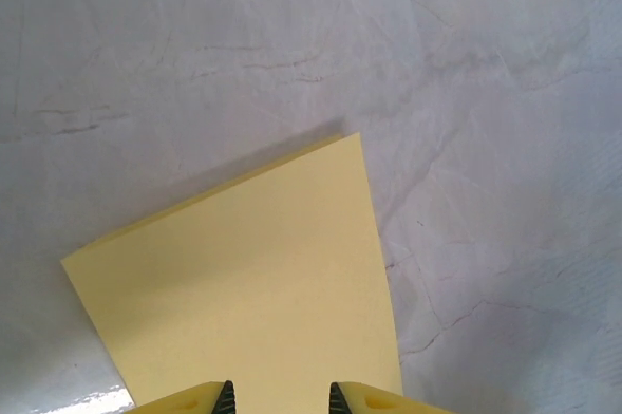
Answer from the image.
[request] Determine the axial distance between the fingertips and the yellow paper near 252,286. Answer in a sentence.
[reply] Moving straight along its axis, the tool tip reaches the level of the yellow paper near 252,286 after 4.7cm.
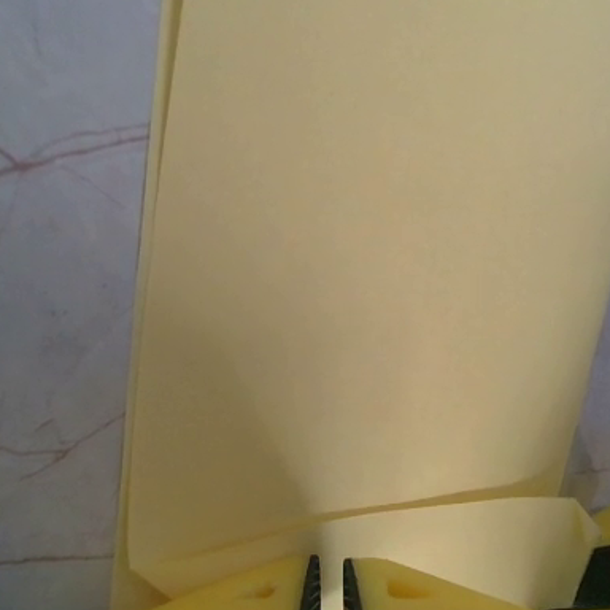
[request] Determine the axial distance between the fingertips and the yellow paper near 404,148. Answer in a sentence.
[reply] Moving straight along its axis, the tool tip reaches the level of the yellow paper near 404,148 after 2.1cm.
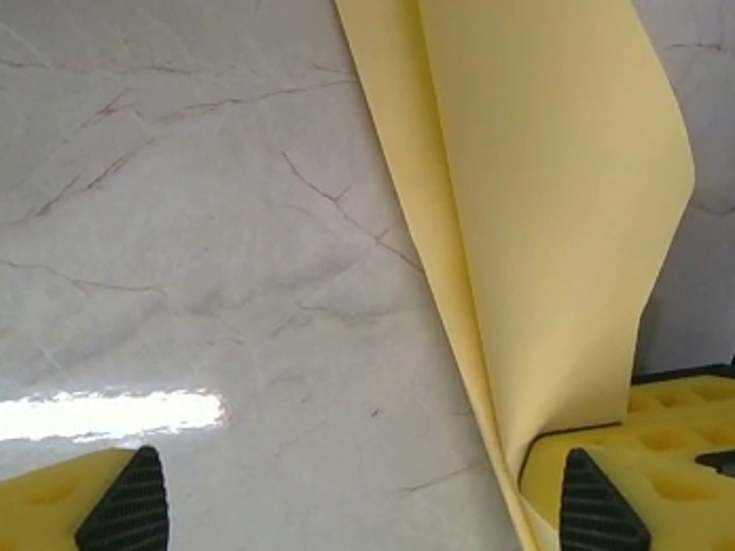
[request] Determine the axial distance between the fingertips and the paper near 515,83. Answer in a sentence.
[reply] Moving straight along its axis, the tool tip reaches the level of the paper near 515,83 after 8.2cm.
